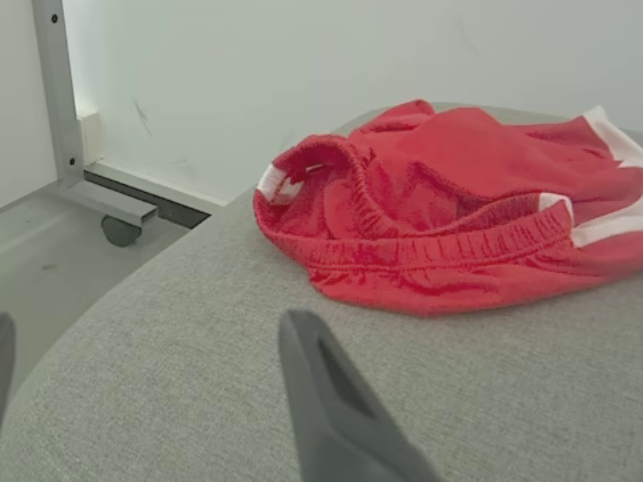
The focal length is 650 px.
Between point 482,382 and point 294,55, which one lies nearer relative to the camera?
point 482,382

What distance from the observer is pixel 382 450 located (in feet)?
0.276

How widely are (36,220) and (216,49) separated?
449mm

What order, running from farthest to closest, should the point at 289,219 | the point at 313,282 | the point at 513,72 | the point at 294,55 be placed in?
the point at 294,55, the point at 513,72, the point at 289,219, the point at 313,282

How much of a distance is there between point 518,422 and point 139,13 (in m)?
0.842

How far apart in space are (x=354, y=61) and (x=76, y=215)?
0.595 m

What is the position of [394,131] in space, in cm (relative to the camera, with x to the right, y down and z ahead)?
(4.3, -6.8, 44.3)

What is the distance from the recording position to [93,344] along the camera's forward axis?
1.039 feet

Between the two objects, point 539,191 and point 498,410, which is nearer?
point 498,410

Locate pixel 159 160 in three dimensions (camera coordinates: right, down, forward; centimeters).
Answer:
(-25.5, -13.2, 103.1)

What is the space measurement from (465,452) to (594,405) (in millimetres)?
60

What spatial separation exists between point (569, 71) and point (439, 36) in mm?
134

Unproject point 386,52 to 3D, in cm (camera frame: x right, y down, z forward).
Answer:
(6.9, -21.6, 82.6)

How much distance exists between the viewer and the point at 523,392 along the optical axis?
30.0 cm

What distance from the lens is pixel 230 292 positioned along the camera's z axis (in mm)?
350

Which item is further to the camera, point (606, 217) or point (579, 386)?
point (606, 217)

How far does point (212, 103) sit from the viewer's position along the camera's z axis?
3.119ft

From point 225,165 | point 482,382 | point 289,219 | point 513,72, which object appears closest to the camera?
point 482,382

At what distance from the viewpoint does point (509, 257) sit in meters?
0.353

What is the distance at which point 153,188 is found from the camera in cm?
104.1

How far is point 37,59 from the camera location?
928 millimetres

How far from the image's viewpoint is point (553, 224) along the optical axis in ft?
1.182

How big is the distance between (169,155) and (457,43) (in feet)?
1.452
